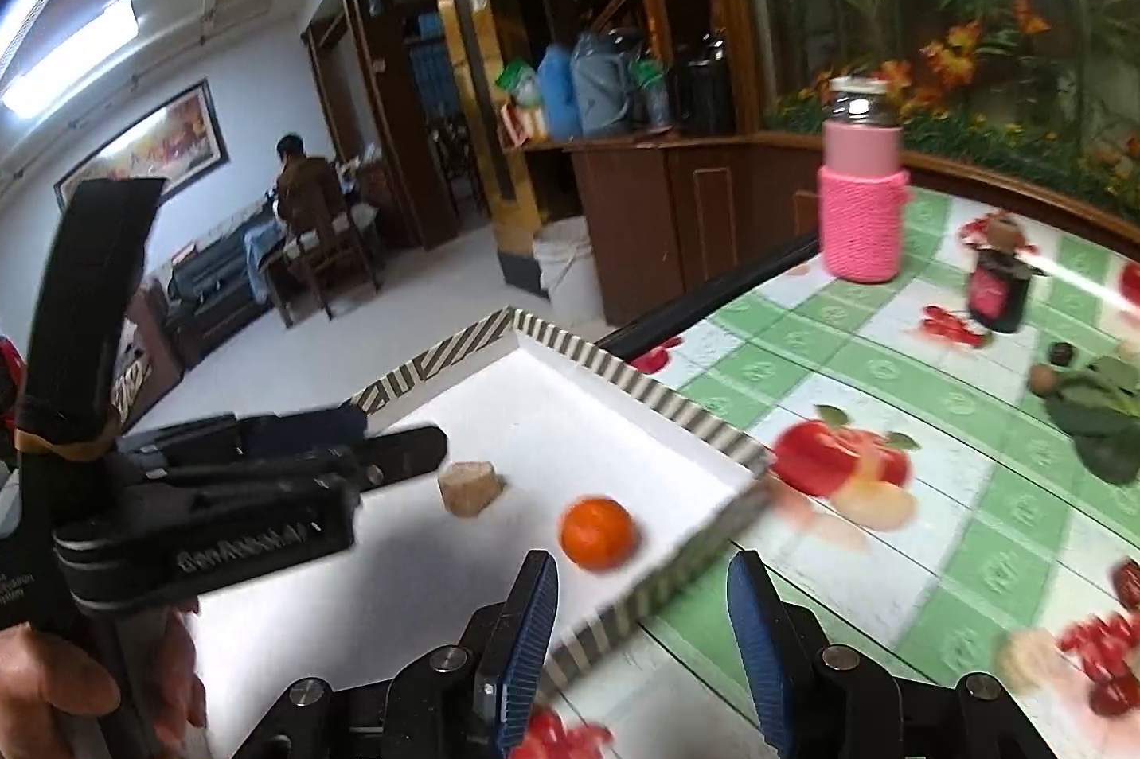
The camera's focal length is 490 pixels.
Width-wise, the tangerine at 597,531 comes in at 1.3 inches.
